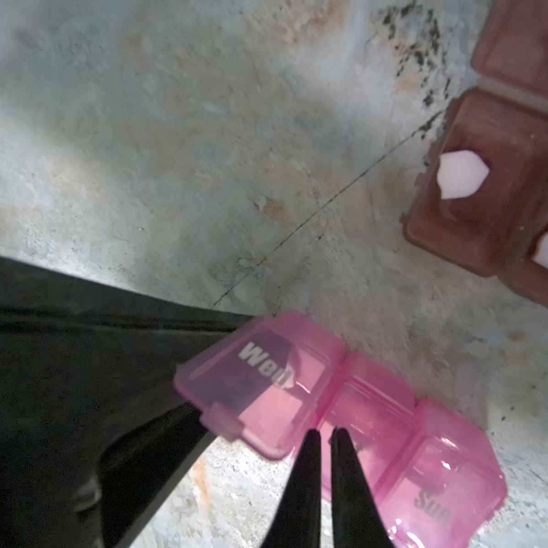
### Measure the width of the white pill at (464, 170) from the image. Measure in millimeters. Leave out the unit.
15

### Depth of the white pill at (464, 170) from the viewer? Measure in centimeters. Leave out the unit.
9.1

